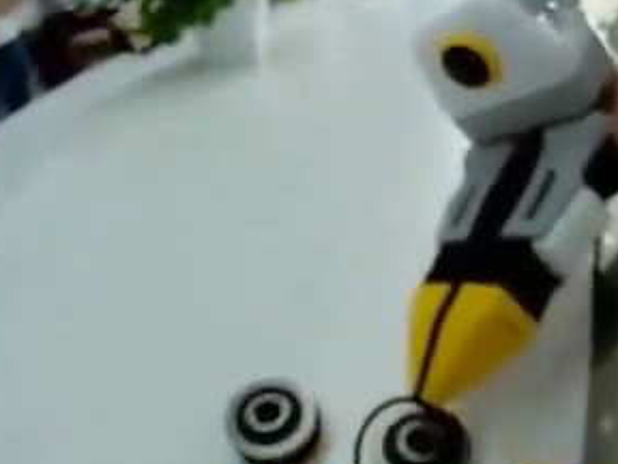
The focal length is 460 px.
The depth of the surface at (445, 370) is 14.3 cm.
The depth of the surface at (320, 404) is 21.0 cm.
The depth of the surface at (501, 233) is 15.7 cm.
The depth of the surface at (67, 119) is 76.3 cm.
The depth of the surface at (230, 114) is 56.5 cm.
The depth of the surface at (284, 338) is 24.9 cm.
